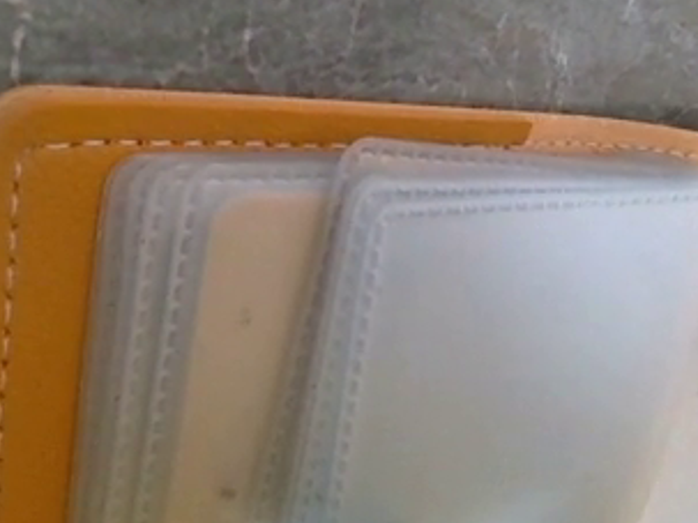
So how far away from us is the spot at pixel (x=323, y=266) in this picture? Tell me briefly. -> Roughly 8.1 centimetres from the viewpoint.
From the camera's point of view, is the spot at pixel (x=689, y=321) more than 5 centimetres away? -> Yes
How far is the spot at pixel (x=540, y=72) from where the picture was taken? Answer in a sentence. -> Its depth is about 10.1 centimetres.
What is the distance between the spot at pixel (x=266, y=254) and the spot at pixel (x=323, y=266), measured point to point? Tell me briefly. -> About 0.6 centimetres apart.
Is the spot at pixel (x=266, y=254) further back in the scene than the spot at pixel (x=588, y=120)? -> No
Estimate how far the spot at pixel (x=1, y=12) lies from the spot at pixel (x=215, y=418) in the physical scene. Tell me briefly. -> roughly 3.8 centimetres
For this image, determine the depth of the spot at pixel (x=215, y=418). Tell me briefly. -> About 8.0 centimetres.
How far from the spot at pixel (x=540, y=72) is the spot at pixel (x=689, y=321)? Tell me briefly. -> Close to 4.1 centimetres.
